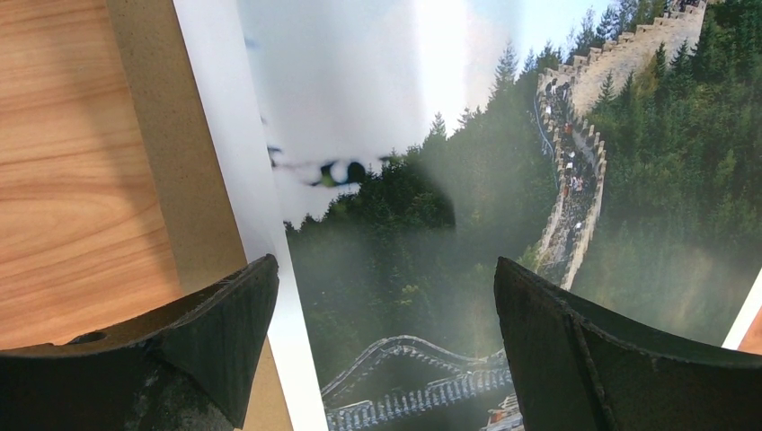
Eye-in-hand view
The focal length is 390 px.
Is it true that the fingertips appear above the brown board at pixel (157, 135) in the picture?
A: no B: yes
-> A
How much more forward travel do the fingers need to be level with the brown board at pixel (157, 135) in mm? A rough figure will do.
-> 18 millimeters
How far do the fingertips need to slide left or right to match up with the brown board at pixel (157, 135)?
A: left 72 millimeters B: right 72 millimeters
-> A
